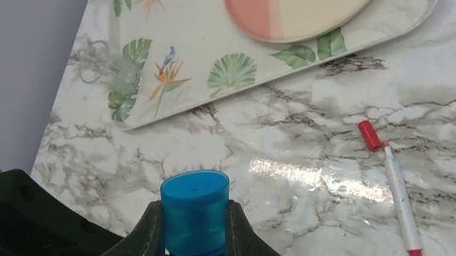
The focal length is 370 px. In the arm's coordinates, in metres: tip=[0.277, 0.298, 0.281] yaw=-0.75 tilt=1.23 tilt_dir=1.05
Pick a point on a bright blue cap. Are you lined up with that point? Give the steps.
Bright blue cap: at (195, 197)
Going straight down, the gripper lands at: (351, 247)
Error right in the picture ≈ 0.012 m, ignoring height (the point only appears left of the landing spot because of the viewpoint)
Error up in the picture ≈ 0.002 m
Picture right, in the arm's axes = (cos(yaw), sin(yaw)) = (cos(-0.75), sin(-0.75)) = (0.732, -0.682)
Picture up, in the arm's axes = (-sin(yaw), cos(yaw)) = (0.682, 0.732)
Move = error right · picture right + error up · picture up = 0.012 · (0.732, -0.682) + 0.002 · (0.682, 0.732) = (0.010, -0.007) m
Target = tip + move = (0.277, 0.298) + (0.010, -0.007) = (0.287, 0.291) m
Length of the move = √(0.010² + (-0.007)²) = 0.012 m
Lined up (within 0.02 m)? 0.012 < 0.02, so yes
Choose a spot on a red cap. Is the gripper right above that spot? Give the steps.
Red cap: at (373, 142)
Going straight down, the gripper lands at: (351, 247)
Error right in the picture ≈ 0.035 m
Error up in the picture ≈ 0.099 m
Picture right, in the arm's axes = (cos(yaw), sin(yaw)) = (cos(-0.75), sin(-0.75)) = (0.732, -0.682)
Picture up, in the arm's axes = (-sin(yaw), cos(yaw)) = (0.682, 0.732)
Move = error right · picture right + error up · picture up = 0.035 · (0.732, -0.682) + 0.099 · (0.682, 0.732) = (0.093, 0.049) m
Target = tip + move = (0.277, 0.298) + (0.093, 0.049) = (0.370, 0.347) m
Length of the move = √(0.093² + 0.049²) = 0.105 m
Lined up (within 0.02 m)? 0.105 ≥ 0.02, so no
